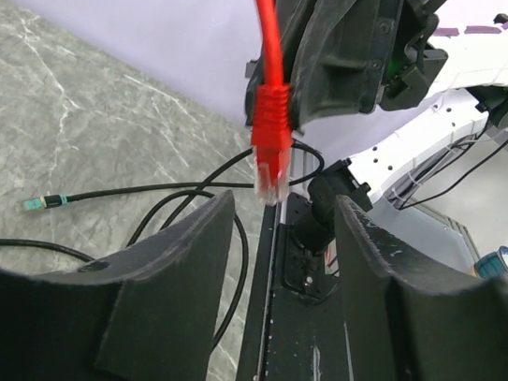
1. Quick question, how long is the red plug at (x=272, y=133)?
4.4 cm
2. From the camera's point of view, which is nearer: the red plug at (x=272, y=133) or the teal-collared plug at (x=56, y=200)?
the red plug
3. How much jaw opening does the red plug at (x=272, y=133) require?
1.4 cm
